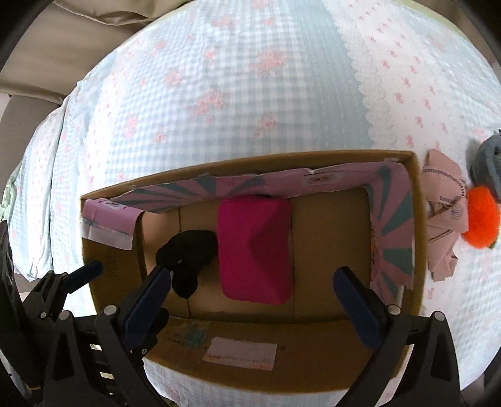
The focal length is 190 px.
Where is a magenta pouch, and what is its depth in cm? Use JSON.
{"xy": [253, 247], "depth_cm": 15.9}
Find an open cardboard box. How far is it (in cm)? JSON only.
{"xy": [313, 344], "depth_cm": 14.6}
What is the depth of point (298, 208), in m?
0.183
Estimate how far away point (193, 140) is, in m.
0.221
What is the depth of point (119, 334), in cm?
5.4
